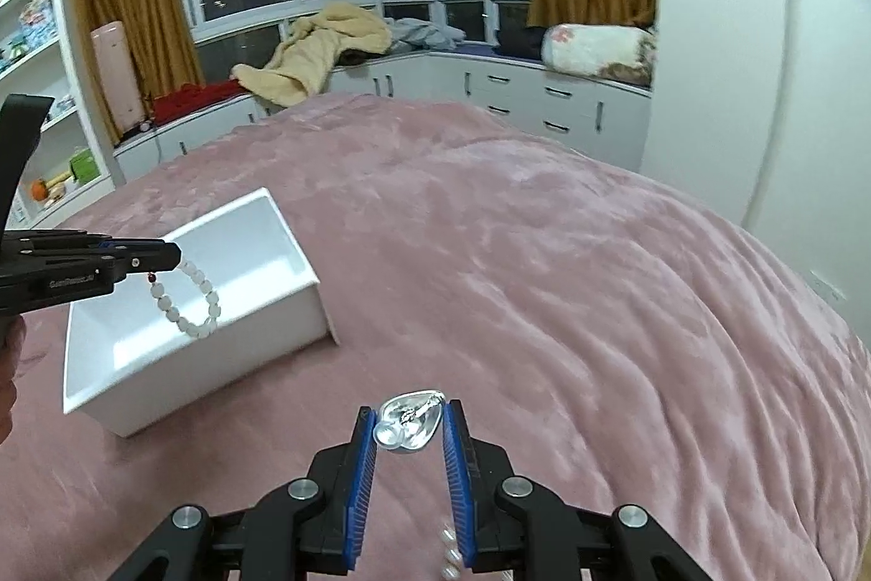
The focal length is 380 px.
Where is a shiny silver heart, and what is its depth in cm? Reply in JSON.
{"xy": [409, 419], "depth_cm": 12.2}
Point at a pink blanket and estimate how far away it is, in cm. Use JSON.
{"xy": [613, 334], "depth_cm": 34.4}
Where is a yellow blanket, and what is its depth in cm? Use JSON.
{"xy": [302, 62], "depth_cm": 156.6}
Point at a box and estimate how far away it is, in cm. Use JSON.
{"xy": [132, 368], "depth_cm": 26.9}
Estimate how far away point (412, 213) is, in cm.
53.2
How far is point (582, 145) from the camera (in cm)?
143.2
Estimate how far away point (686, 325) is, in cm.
32.4
